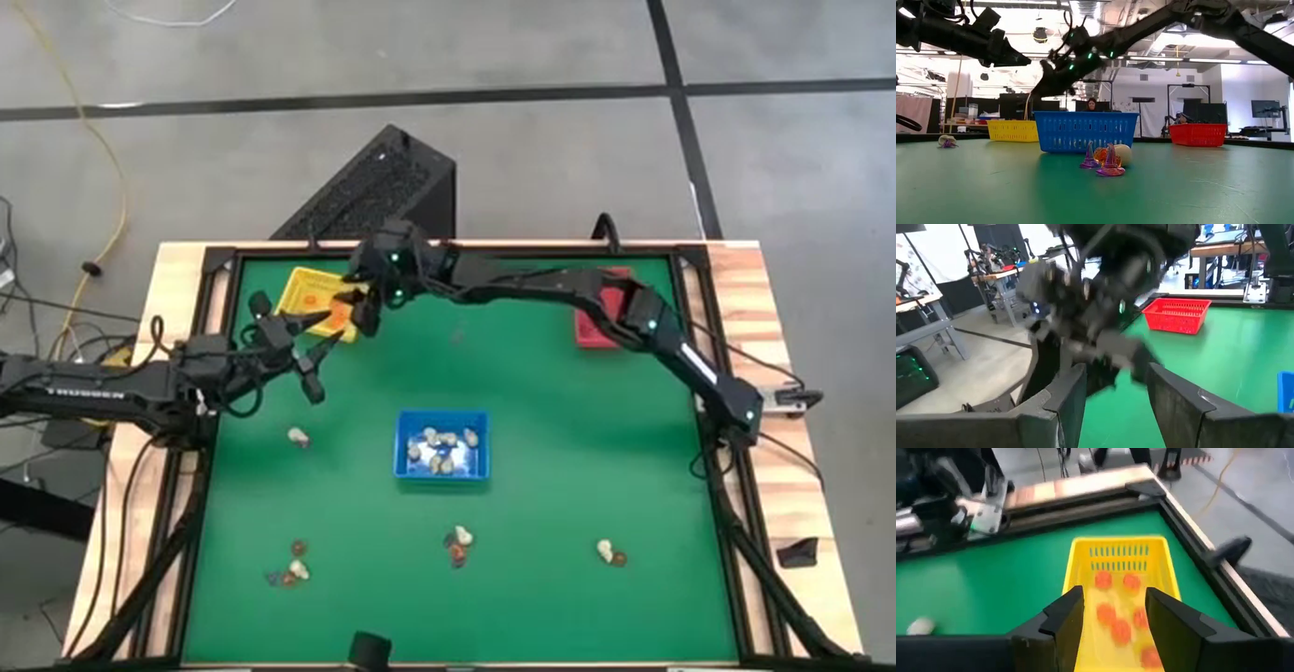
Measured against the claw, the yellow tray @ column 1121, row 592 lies right.
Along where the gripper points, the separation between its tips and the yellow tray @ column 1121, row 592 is thirteen centimetres.
